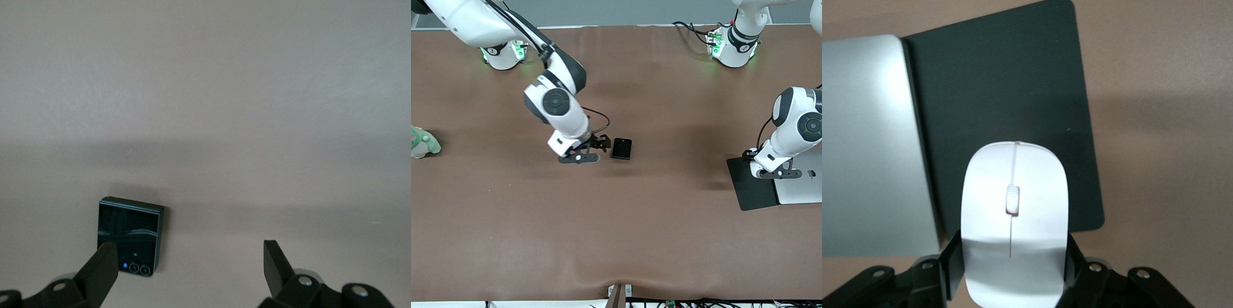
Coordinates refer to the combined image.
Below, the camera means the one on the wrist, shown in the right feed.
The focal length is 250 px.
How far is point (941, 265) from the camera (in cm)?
11.9
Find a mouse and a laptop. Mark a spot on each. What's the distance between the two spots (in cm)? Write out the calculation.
Mouse: at (1014, 218), depth ~ 12.3 cm
Laptop: at (867, 140), depth ~ 22.8 cm
Gap across the image ~ 15.0 cm
Depth gap = 22.8 - 12.3 = 10.5 cm
Distance = sqrt(gap across the image**2 + depth gap**2) = sqrt(15.0**2 + 10.5**2) = 18.3 cm
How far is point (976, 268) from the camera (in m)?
0.13
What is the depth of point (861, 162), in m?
0.23
